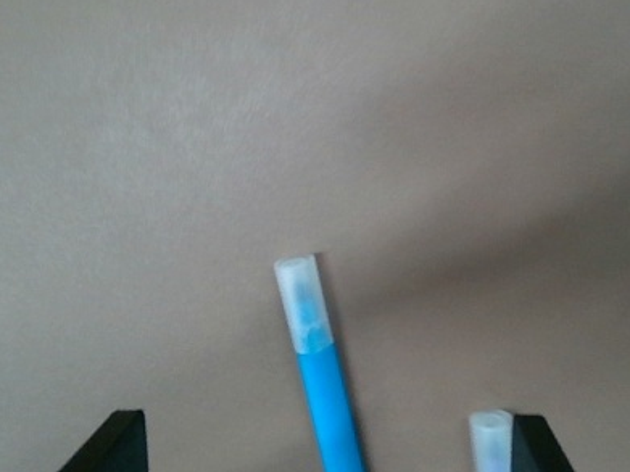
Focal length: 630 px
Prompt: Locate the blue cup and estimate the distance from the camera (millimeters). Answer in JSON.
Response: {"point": null, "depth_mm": null}

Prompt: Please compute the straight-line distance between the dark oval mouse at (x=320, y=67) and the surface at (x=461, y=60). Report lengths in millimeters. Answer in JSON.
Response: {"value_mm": null}

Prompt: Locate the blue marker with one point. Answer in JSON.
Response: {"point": [329, 434]}

